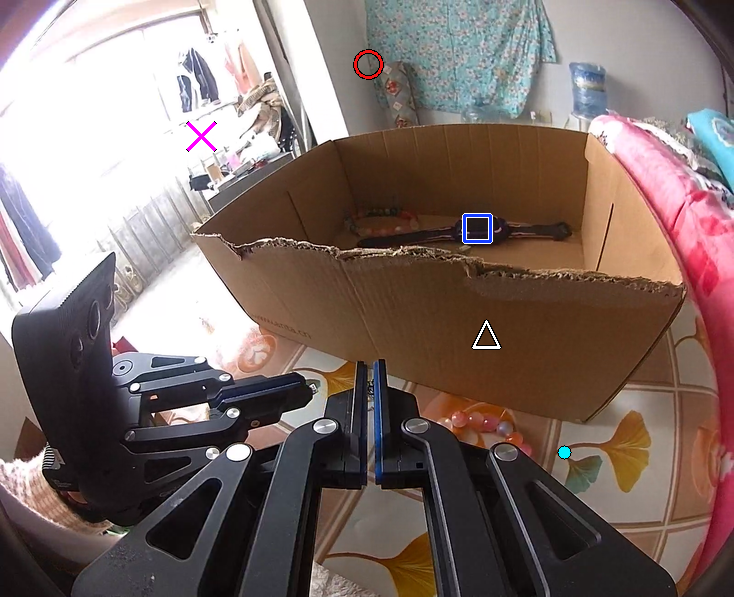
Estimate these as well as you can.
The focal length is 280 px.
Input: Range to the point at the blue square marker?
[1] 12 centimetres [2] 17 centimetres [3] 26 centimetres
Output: 3
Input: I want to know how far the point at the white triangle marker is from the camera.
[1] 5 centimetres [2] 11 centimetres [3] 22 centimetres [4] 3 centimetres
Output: 2
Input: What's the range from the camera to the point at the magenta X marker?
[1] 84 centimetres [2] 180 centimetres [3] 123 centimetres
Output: 2
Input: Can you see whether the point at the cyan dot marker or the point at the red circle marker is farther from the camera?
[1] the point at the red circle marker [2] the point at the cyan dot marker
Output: 1
